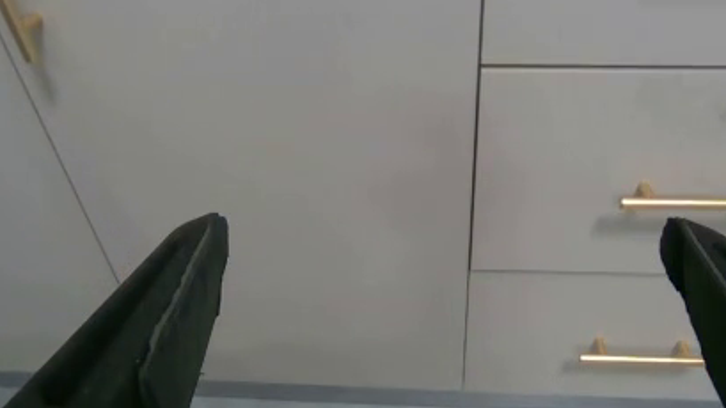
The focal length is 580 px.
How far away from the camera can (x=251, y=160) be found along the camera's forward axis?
0.53 meters

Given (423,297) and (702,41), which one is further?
(423,297)

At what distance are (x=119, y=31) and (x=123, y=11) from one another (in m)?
0.02

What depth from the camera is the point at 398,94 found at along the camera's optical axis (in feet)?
1.55

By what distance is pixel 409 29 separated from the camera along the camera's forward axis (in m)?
0.44

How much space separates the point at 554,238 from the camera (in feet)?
1.76

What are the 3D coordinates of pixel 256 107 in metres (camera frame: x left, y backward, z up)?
(0.087, -0.500, 0.079)

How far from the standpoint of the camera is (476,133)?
48.8cm

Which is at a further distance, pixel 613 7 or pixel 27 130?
pixel 27 130

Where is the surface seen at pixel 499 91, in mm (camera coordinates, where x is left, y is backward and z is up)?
(-109, -459, 88)

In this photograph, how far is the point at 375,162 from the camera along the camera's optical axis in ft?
1.69

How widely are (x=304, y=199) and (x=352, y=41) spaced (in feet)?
0.53

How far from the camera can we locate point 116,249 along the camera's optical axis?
63.1 centimetres

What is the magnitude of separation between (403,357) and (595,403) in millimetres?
274

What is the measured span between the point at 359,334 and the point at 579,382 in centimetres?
26.8

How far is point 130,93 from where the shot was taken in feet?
1.67

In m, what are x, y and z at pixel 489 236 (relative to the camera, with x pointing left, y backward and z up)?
(-0.121, -0.545, -0.032)

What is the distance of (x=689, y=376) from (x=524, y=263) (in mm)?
273

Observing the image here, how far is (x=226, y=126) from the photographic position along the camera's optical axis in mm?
515

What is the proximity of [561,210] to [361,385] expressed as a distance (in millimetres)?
344
